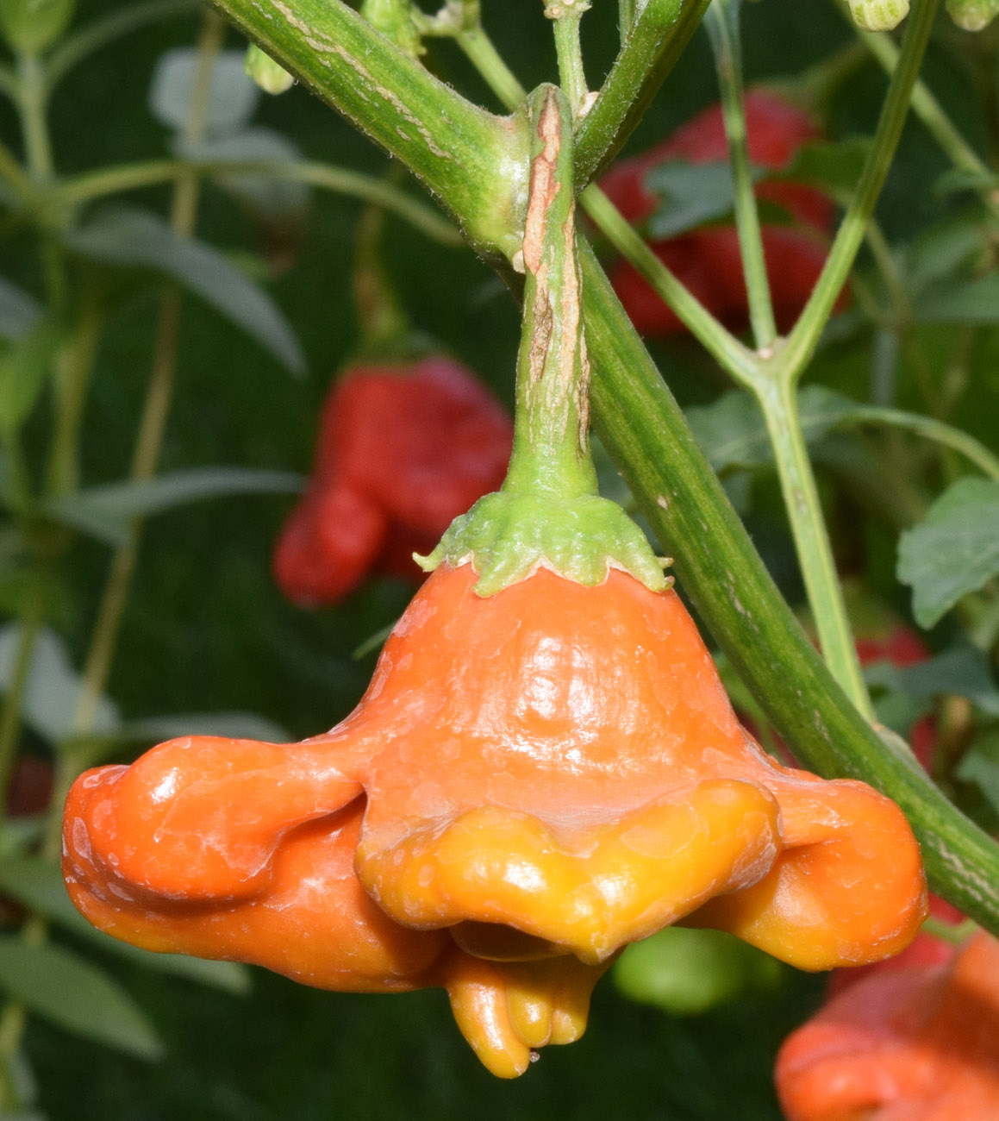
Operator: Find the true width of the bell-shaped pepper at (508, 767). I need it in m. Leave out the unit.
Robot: 0.061
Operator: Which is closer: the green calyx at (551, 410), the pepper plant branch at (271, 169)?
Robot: green calyx
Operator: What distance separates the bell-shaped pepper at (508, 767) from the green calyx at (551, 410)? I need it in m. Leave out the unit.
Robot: 0.025
